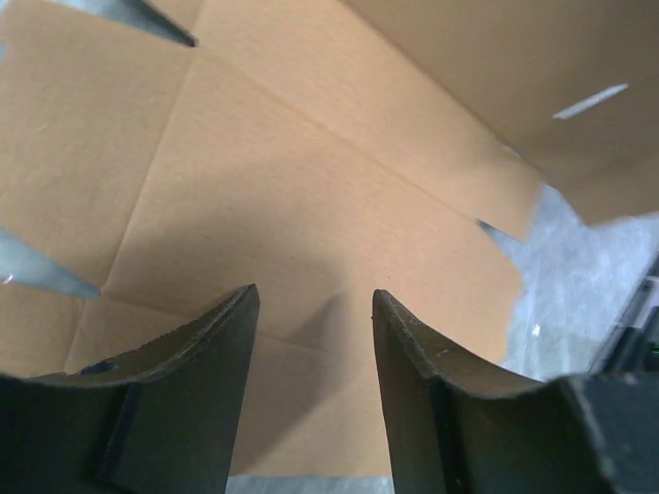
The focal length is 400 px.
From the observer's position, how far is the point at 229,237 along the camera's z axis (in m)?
0.15

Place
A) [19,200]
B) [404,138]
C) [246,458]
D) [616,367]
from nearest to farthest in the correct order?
1. [19,200]
2. [246,458]
3. [404,138]
4. [616,367]

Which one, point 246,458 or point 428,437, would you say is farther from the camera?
point 246,458

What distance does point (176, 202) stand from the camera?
0.14 metres

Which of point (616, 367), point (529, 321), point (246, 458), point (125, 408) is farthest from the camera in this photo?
point (616, 367)

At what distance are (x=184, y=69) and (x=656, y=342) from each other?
1.733 ft

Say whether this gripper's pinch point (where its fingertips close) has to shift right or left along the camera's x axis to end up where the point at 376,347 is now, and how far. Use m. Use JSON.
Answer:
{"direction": "right", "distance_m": 0.022}

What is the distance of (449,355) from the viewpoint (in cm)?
8.5

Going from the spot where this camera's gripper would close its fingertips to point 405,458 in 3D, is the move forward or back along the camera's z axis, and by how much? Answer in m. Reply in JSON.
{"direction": "back", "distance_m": 0.064}

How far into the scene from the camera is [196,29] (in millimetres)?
148

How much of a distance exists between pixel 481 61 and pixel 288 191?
117 mm

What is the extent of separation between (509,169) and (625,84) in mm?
85

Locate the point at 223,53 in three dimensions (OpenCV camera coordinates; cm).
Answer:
(-4.0, -7.6, 15.4)

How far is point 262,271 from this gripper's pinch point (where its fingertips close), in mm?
24

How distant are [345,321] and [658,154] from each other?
187 mm

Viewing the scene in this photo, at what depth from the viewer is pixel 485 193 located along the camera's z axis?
25.2 cm

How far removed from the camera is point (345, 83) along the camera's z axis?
0.19m

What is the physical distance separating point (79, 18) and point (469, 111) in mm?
194

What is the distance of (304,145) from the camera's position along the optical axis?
0.17 m

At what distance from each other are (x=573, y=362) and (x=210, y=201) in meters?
0.32

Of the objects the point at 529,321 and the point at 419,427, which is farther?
the point at 529,321

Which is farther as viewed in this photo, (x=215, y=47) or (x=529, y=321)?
(x=529, y=321)

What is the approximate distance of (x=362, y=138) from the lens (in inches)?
7.62

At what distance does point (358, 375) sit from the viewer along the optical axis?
0.608ft

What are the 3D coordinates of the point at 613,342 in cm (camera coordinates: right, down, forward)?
(27.8, 9.0, 38.8)

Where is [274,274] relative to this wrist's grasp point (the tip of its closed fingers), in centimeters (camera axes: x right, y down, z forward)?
(-1.6, -0.8, 1.3)

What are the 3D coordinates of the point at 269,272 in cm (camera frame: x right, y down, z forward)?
(-2.3, 0.9, 16.1)
